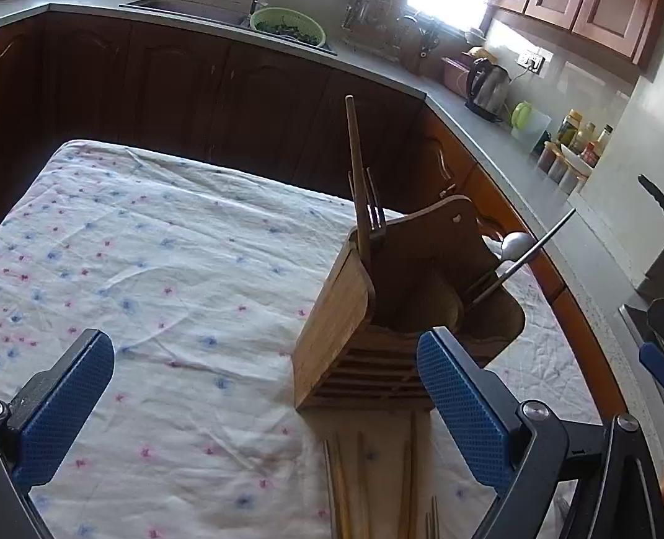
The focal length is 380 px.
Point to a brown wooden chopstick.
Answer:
[353, 164]

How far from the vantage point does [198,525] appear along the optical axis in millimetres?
204

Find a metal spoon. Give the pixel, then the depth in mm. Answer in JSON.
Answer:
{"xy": [516, 241], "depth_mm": 311}

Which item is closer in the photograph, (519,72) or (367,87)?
(367,87)

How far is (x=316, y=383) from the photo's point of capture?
27.4 centimetres

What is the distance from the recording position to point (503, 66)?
1.614 m

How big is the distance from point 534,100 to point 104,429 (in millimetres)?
1796

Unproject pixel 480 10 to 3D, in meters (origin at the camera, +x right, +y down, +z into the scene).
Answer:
(0.903, -1.366, 1.648)

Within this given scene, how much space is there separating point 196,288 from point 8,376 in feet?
0.632

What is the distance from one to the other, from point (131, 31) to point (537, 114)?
145.4 cm

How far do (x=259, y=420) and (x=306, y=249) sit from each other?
0.223 metres

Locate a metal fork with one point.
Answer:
(375,204)

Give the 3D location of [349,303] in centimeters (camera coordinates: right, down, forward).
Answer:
(1.1, 2.2, 24.5)

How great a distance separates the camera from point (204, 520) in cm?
20.8

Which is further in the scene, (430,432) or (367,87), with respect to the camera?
(367,87)

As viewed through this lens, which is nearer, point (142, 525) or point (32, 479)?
point (32, 479)

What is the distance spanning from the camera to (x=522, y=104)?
3.740 feet

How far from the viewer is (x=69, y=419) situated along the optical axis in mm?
74

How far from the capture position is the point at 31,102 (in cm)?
97.6

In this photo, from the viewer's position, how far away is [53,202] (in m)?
0.337
